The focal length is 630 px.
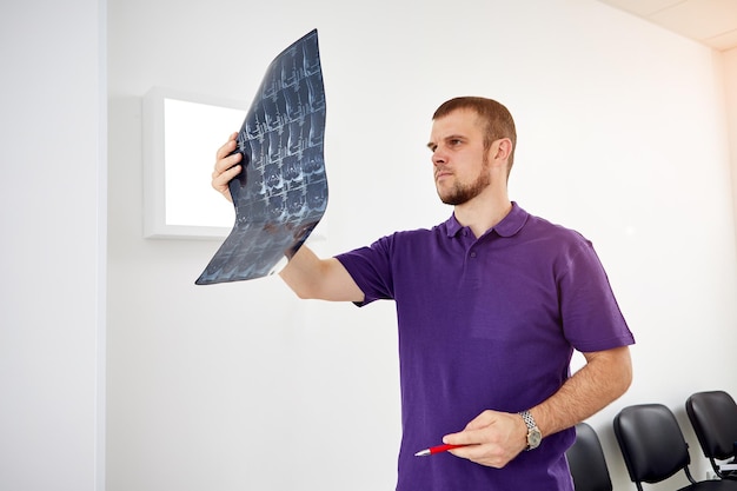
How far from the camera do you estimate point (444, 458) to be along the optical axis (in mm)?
1512

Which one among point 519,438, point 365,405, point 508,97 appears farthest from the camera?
point 508,97

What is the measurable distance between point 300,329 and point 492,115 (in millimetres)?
971

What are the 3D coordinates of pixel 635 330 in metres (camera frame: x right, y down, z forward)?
(1.47, 0.47, 3.50)

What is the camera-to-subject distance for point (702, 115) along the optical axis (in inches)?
165

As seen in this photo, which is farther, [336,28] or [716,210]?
[716,210]

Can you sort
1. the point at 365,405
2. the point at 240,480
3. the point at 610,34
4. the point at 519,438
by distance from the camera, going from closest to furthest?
the point at 519,438 < the point at 240,480 < the point at 365,405 < the point at 610,34

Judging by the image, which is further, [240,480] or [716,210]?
[716,210]

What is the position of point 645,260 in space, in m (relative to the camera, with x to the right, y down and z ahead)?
(1.60, 0.09, 3.64)

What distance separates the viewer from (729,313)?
4184mm

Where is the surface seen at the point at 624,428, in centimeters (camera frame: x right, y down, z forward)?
(129, 92, 319)

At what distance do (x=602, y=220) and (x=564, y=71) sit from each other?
824 millimetres

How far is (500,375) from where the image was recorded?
4.92ft

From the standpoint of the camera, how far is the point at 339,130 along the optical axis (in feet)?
7.78

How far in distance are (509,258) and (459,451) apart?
0.54 metres

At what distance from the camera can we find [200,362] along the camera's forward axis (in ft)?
6.50

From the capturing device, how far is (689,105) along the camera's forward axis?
13.4ft

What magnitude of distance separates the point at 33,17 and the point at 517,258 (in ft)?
3.79

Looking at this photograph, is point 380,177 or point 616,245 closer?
point 380,177

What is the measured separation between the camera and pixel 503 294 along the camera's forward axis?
155 cm

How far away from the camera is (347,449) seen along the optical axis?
7.61ft

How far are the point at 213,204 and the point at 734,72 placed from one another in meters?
3.94

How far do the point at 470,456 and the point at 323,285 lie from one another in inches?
22.9
